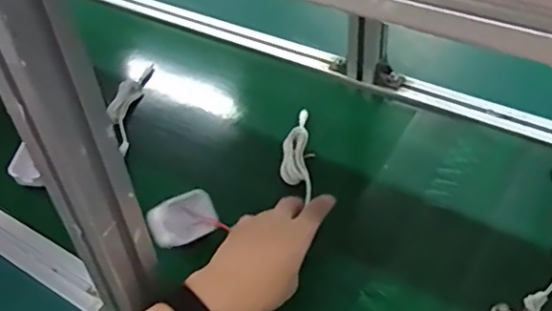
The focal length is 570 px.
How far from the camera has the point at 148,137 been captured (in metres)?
0.741

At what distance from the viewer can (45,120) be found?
1.090ft

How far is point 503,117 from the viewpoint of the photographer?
0.707 m

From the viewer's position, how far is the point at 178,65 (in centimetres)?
82.9

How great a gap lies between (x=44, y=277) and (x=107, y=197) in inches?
10.40

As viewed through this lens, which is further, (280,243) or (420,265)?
(420,265)

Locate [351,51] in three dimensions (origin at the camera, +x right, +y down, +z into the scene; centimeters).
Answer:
(9.9, -13.5, 74.6)

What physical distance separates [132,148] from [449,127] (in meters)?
0.400

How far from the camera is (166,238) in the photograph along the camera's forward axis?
21.87 inches

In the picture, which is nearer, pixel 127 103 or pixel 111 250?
pixel 111 250

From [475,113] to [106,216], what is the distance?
1.634ft

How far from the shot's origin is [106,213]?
1.281ft

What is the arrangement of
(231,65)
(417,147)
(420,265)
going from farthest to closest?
(231,65) → (417,147) → (420,265)

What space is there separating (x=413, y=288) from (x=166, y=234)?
0.787 feet

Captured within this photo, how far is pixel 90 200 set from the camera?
0.382 m

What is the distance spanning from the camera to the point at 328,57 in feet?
2.774

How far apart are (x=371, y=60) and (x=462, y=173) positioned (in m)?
0.188

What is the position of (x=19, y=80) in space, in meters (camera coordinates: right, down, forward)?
(-0.134, -0.039, 0.301)

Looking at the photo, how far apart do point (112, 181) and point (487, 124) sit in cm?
49.5

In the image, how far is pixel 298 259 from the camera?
0.496m

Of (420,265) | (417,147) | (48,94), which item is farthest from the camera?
(417,147)

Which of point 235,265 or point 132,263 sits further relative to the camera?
point 235,265

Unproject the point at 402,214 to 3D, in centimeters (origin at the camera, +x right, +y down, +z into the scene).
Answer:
(12.9, 6.0, 58.8)
